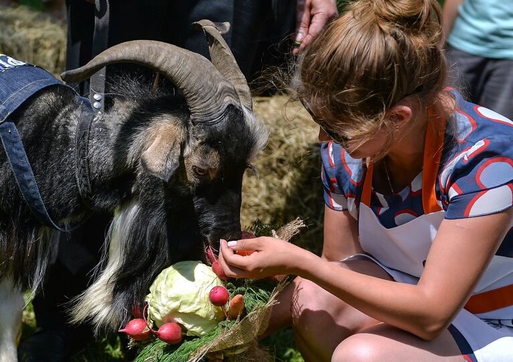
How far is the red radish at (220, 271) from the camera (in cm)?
269.5
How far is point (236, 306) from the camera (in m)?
2.58
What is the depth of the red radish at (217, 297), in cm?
252.0
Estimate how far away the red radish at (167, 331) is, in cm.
257.6
